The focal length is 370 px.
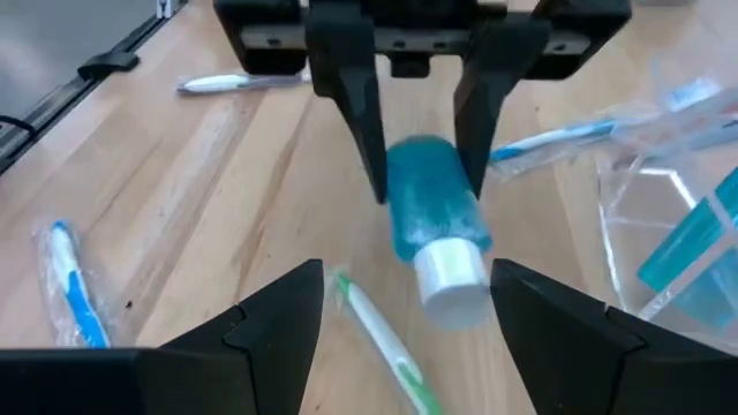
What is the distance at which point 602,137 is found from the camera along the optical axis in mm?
275

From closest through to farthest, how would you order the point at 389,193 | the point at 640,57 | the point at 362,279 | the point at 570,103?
the point at 389,193
the point at 362,279
the point at 570,103
the point at 640,57

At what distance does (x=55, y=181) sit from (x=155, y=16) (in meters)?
0.320

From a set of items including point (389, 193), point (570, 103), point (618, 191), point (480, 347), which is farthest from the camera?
point (570, 103)

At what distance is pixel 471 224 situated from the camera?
0.135m

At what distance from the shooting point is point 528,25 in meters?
0.157

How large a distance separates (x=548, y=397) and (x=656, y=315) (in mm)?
150

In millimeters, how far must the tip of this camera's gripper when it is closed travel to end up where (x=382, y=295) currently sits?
100

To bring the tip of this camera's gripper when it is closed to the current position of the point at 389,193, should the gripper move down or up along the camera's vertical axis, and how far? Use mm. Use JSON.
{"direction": "up", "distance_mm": 26}

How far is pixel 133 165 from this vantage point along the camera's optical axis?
29.2 centimetres

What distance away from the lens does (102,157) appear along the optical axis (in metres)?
0.301

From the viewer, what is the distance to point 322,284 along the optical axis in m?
0.102

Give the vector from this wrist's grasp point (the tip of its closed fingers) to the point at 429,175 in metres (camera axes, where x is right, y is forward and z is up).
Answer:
(0.013, 0.045, 0.032)

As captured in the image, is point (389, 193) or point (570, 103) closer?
point (389, 193)

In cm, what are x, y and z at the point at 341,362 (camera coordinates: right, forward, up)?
(-1.4, 18.3, -7.5)

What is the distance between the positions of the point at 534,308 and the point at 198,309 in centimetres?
18.4

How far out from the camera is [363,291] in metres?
0.208

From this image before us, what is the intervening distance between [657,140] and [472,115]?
0.191 m

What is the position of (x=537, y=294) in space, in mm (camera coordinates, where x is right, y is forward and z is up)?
(36, 81, -18)

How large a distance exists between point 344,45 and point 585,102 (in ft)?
0.784

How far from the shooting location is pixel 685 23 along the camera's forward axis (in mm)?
376

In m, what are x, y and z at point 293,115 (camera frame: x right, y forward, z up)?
(-0.067, 0.320, 0.080)

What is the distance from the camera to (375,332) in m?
0.183

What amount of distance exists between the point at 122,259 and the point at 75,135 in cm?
16.9

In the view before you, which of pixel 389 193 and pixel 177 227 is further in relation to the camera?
pixel 177 227

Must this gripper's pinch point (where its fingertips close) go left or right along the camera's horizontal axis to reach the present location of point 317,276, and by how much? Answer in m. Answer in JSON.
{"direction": "left", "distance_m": 0.024}

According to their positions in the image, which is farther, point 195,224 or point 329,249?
point 195,224
